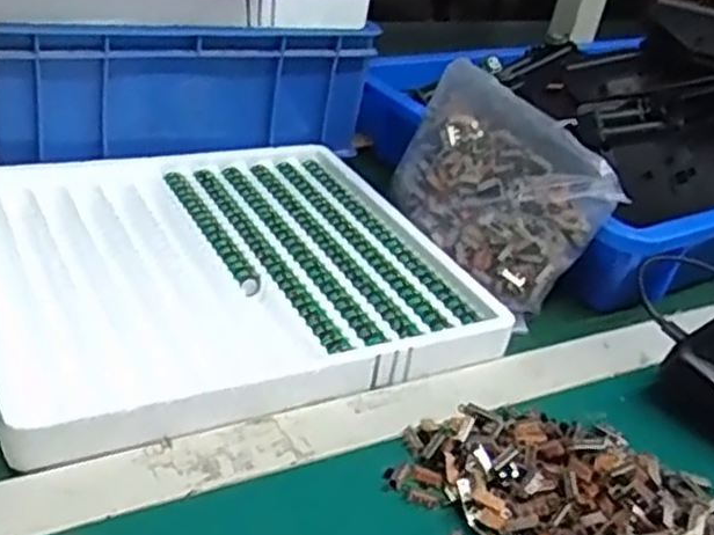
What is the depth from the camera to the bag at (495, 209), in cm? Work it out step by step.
Edges: (419, 123), (580, 255)
Actual size across the line of sight ≈ 15.5 cm
Size in the image = √((580 − 419)² + (255 − 123)²) = 208 px
Focal length ≈ 810 px
Depth = focal length × actual size / size in the image = 810 × 15.5 / 208 = 60.4 cm
